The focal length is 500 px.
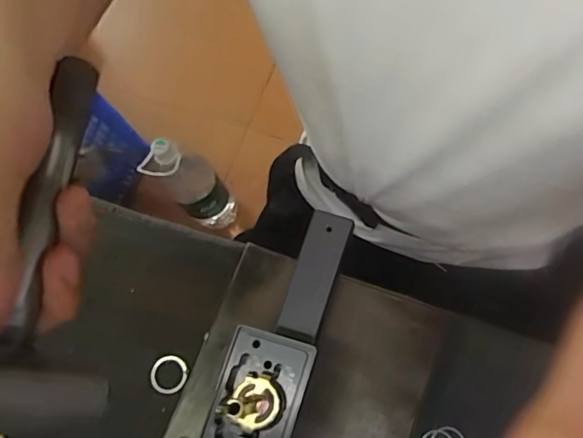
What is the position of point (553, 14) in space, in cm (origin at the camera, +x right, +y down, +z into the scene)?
(12.3, -9.6, 22.5)

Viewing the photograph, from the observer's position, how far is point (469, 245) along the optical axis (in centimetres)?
42.5

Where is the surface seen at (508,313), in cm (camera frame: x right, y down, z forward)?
(21.1, 9.2, 46.3)

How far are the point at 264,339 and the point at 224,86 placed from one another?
1018 millimetres

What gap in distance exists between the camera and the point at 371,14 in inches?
10.67

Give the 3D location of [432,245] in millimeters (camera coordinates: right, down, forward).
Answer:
(133, 25, 460)

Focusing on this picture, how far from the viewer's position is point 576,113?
0.259 m

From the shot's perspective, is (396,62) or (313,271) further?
(313,271)

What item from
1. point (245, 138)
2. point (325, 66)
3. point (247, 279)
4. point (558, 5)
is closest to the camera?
point (558, 5)

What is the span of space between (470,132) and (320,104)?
0.354 feet

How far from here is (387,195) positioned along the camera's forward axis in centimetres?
41.4

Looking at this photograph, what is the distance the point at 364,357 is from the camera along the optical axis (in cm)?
32.6

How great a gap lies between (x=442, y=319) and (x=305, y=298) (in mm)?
91

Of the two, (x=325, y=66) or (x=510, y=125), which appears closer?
(x=510, y=125)

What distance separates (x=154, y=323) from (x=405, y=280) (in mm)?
250

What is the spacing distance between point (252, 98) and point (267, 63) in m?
0.095

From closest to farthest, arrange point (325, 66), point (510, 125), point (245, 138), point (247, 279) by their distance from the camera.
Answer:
point (510, 125), point (325, 66), point (247, 279), point (245, 138)

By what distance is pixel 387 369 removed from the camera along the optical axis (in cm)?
32.0

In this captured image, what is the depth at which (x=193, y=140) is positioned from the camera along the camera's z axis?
118.7 centimetres

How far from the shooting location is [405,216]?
431 millimetres

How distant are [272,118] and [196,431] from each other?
103.0 cm

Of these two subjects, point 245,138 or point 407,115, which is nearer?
point 407,115

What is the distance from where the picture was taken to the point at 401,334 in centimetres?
32.4
